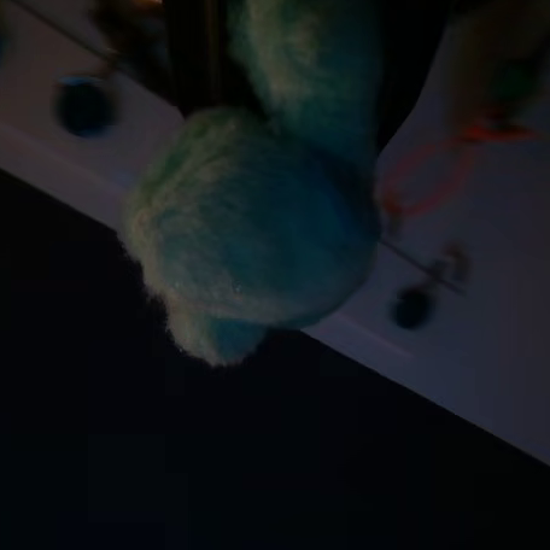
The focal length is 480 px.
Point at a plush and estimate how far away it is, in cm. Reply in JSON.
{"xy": [251, 223], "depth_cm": 6.1}
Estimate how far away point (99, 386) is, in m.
0.249
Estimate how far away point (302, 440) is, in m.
0.285
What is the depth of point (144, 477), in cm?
27.3
